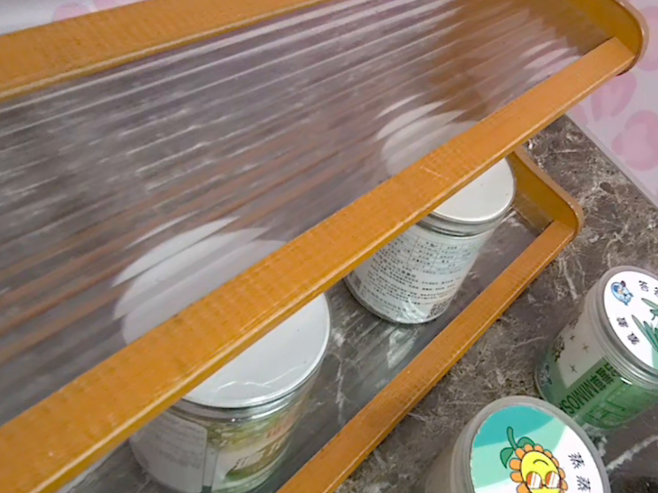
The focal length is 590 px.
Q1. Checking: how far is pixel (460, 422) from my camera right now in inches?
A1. approx. 14.9 in

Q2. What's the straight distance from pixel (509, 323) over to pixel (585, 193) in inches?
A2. approx. 7.7 in

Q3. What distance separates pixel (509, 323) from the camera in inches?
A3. approx. 17.4 in

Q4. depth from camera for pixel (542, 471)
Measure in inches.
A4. approx. 10.7 in

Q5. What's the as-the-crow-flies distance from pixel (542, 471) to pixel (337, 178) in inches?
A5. approx. 6.5 in

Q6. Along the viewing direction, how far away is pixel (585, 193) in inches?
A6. approx. 22.1 in

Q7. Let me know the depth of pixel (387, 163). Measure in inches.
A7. approx. 10.7 in

